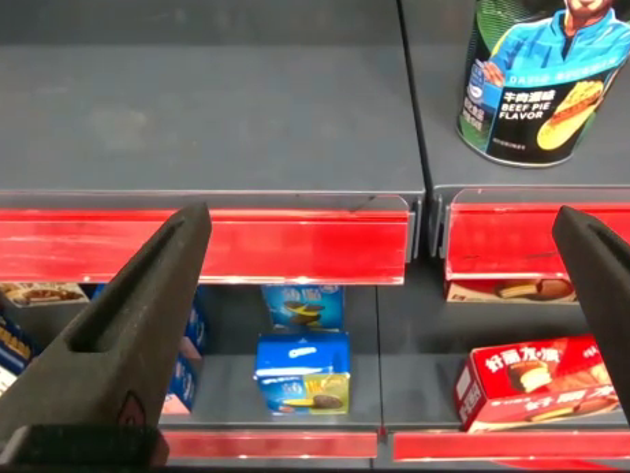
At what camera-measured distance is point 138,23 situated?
334mm

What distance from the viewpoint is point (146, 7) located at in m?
0.347

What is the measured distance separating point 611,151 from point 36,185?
0.303 m

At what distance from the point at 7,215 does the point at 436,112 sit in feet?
0.763

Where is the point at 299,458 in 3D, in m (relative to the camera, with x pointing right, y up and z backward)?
(-0.018, -0.285, -0.578)

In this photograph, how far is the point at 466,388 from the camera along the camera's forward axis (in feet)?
1.627

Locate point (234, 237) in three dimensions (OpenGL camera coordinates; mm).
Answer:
(-40, 0, -232)

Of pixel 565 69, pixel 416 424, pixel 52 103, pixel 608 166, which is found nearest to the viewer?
pixel 565 69

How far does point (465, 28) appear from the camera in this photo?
307 mm

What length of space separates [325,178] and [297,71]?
0.096 m

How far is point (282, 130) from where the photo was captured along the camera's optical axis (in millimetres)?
254

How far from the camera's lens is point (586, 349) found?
0.461 m

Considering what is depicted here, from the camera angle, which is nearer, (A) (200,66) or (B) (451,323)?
(A) (200,66)

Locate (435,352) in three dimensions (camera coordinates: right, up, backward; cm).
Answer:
(16.0, -15.3, -58.2)

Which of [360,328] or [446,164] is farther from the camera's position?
[360,328]

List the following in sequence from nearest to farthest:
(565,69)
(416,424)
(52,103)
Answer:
(565,69) → (52,103) → (416,424)

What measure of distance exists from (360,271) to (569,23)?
14.6 centimetres

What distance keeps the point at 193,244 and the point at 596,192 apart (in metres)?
0.200

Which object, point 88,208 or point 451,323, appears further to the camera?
point 451,323

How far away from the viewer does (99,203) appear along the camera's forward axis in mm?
235

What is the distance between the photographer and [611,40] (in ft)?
0.571

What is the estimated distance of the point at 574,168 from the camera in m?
0.221

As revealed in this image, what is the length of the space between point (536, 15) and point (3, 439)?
206 mm
